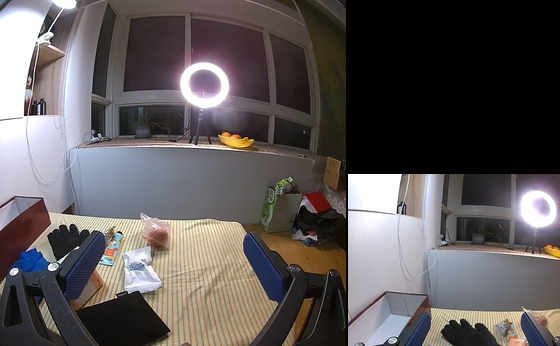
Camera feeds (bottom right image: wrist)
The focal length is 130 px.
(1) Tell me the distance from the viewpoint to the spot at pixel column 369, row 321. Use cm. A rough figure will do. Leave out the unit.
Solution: 33
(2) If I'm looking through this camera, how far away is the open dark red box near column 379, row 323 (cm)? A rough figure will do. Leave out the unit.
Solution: 38
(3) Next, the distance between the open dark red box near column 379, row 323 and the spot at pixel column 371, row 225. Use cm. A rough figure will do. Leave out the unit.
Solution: 33
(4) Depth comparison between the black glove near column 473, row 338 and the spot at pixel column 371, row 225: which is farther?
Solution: spot at pixel column 371, row 225
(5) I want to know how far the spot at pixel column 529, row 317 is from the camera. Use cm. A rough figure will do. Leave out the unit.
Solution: 9
